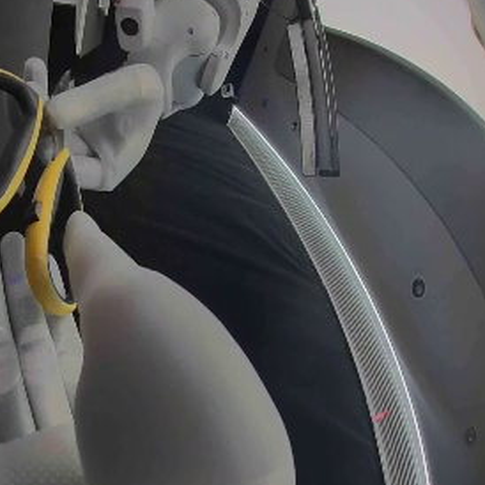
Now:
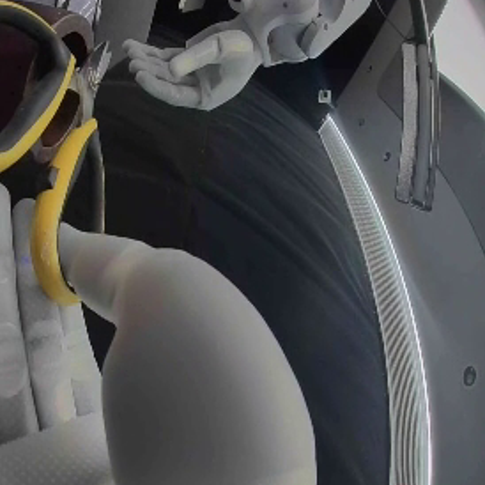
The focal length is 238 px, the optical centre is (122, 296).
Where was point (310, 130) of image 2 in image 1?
[220, 126]
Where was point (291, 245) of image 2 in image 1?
[222, 246]
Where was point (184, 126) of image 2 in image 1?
hidden
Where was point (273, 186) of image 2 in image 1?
[194, 197]
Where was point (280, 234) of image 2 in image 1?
[209, 240]
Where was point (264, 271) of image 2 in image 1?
[201, 283]
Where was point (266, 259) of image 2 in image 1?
[201, 270]
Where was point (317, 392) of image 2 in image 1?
[279, 370]
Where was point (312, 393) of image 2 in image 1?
[274, 374]
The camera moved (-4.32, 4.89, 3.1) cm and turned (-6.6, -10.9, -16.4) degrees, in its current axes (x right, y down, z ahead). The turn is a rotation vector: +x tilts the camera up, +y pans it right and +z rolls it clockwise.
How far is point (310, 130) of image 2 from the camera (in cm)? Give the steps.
Match in image 1: (220, 126)
Lens distortion: too large to triangulate
Depth ≈ 150.7 cm
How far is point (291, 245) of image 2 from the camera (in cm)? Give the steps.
Match in image 1: (222, 246)
Lens distortion: too large to triangulate
Depth ≈ 90.9 cm
